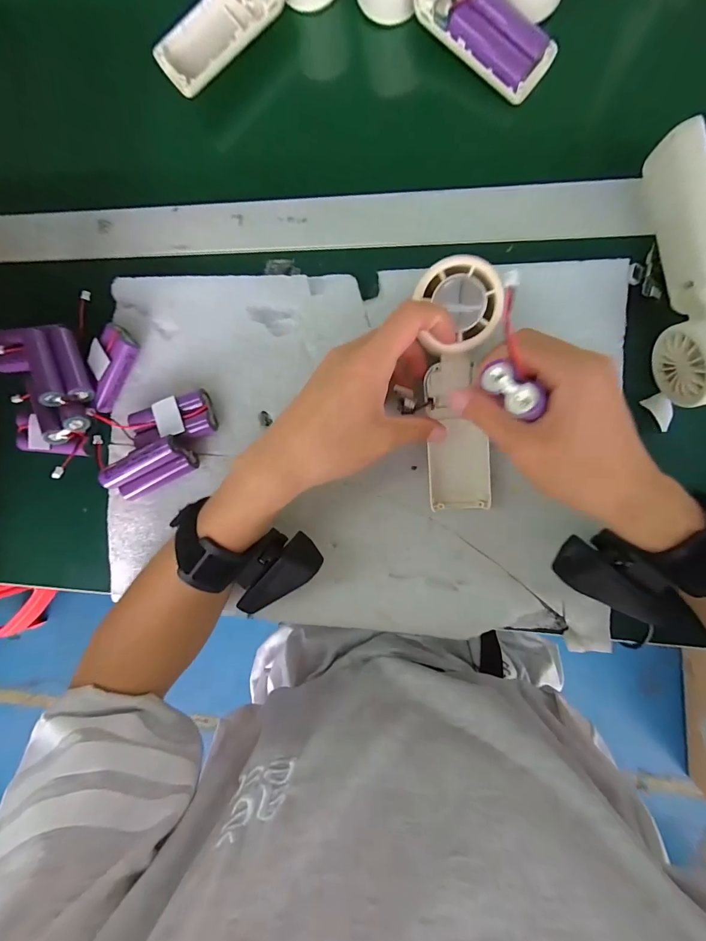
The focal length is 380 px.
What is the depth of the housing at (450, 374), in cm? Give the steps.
Endpoints: (458, 255), (466, 510)
True span ≈ 17.4 cm
Span in the image = √((466 − 458)² + (510 − 255)²) = 255 px
Depth = focal length × true span / span in the image = 380 × 17.4 / 255 = 25.9 cm
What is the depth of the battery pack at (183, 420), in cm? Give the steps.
Endpoints: (128, 428), (213, 406)
True span ≈ 7.1 cm
Span in the image = √((213 − 128)² + (428 − 406)²) = 88 px
Depth = focal length × true span / span in the image = 380 × 7.1 / 88 = 30.7 cm
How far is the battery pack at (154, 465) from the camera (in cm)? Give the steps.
Endpoints: (105, 488), (188, 448)
True span ≈ 7.4 cm
Span in the image = √((188 − 105)² + (488 − 448)²) = 92 px
Depth = focal length × true span / span in the image = 380 × 7.4 / 92 = 30.6 cm
